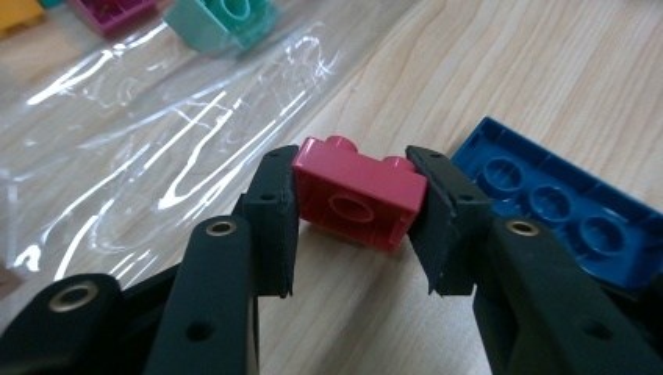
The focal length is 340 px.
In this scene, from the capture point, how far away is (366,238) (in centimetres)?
9.8

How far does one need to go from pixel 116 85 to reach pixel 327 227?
0.384 feet

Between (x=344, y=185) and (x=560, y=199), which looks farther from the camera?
(x=560, y=199)

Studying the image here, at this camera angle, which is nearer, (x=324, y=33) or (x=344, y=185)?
(x=344, y=185)

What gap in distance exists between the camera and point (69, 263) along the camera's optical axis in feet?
0.36

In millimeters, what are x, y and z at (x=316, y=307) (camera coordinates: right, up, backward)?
(-5, -36, -103)

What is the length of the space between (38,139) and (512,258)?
0.548ft

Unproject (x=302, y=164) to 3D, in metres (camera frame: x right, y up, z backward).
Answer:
(-0.007, 0.006, -0.082)

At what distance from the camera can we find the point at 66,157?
12.8 cm

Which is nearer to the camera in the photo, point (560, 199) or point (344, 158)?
point (344, 158)

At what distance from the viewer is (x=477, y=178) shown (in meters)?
0.11

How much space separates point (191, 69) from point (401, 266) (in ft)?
0.40

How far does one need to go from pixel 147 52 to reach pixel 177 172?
0.07m

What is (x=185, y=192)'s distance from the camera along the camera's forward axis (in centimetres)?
12.1

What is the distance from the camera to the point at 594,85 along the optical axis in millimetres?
147

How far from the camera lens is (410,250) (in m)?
0.11

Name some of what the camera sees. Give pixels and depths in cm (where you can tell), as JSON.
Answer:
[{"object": "blue plate", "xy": [565, 208], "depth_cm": 10.6}, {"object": "teal brick", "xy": [222, 21], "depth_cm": 14.1}, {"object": "clear bag", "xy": [158, 127]}]

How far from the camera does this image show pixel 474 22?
6.52 inches
